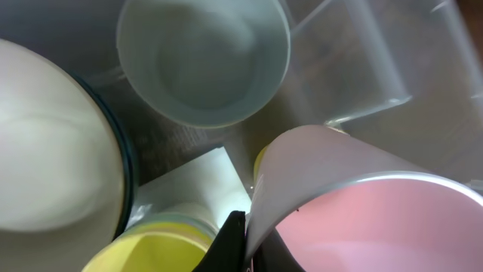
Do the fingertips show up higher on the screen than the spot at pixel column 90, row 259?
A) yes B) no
A
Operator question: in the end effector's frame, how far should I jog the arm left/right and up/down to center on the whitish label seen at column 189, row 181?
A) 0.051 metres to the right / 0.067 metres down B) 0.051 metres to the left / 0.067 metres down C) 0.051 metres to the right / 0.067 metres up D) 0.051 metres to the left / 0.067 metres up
B
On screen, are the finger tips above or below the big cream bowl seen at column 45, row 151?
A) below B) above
A
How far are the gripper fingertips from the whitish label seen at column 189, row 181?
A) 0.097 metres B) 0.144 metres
B
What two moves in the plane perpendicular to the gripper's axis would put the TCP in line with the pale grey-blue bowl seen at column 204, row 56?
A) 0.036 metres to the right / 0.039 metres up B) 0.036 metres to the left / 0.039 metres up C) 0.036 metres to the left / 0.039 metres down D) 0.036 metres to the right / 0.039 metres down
B
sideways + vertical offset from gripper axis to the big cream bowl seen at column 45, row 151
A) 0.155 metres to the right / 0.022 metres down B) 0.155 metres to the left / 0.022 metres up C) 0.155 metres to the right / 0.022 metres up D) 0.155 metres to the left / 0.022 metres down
D
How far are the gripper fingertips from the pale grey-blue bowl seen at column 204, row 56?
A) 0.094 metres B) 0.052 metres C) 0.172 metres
C
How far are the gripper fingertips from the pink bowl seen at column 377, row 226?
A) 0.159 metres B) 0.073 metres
B
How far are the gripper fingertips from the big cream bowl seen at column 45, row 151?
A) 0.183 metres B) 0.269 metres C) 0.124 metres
A
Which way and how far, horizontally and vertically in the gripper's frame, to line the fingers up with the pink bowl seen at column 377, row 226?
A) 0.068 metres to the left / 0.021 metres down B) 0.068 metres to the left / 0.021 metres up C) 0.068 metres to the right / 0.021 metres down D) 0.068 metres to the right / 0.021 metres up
C
